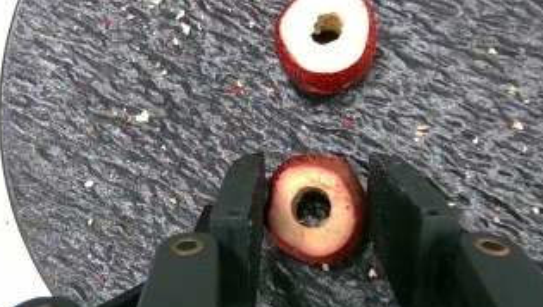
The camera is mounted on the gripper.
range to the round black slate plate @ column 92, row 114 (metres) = 0.136
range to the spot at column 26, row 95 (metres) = 0.136
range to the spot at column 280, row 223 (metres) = 0.086
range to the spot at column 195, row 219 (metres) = 0.128
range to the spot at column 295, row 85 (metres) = 0.127
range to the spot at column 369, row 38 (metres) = 0.104
